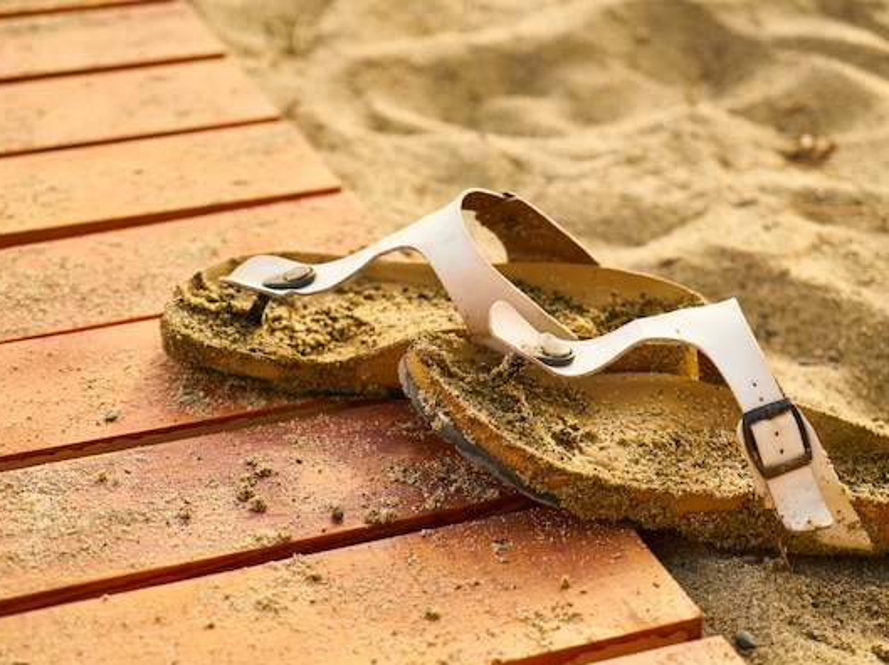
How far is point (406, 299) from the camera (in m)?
1.252
